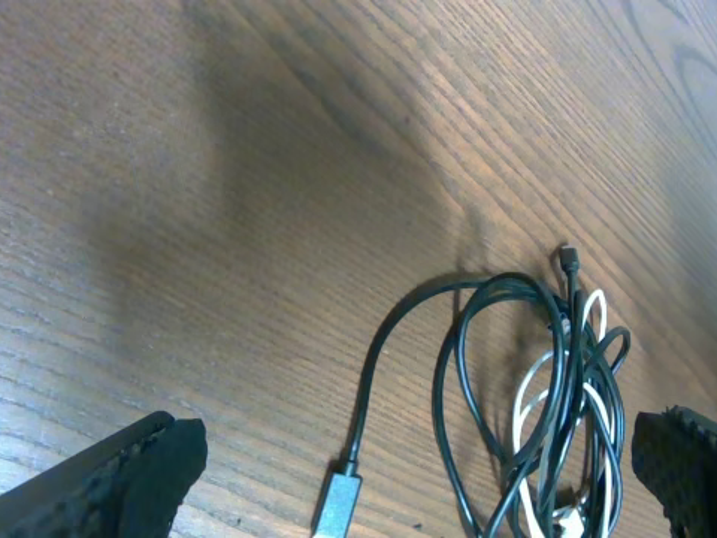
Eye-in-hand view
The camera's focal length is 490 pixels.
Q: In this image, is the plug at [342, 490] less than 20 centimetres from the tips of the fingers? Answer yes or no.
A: yes
